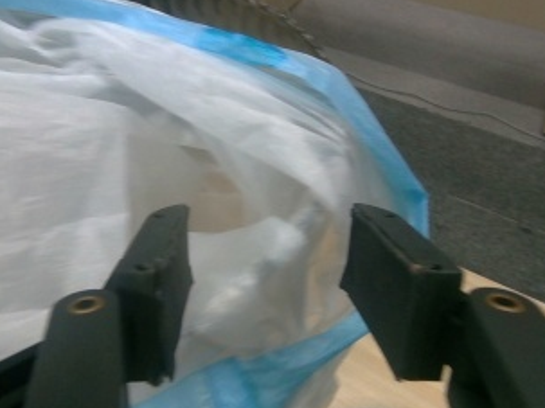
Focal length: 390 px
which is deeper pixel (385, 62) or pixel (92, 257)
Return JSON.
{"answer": "pixel (385, 62)"}
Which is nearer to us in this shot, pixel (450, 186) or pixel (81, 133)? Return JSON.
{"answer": "pixel (81, 133)"}
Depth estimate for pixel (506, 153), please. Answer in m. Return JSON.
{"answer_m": 1.38}
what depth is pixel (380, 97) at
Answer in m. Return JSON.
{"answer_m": 1.53}
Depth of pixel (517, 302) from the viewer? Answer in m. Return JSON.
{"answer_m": 0.07}
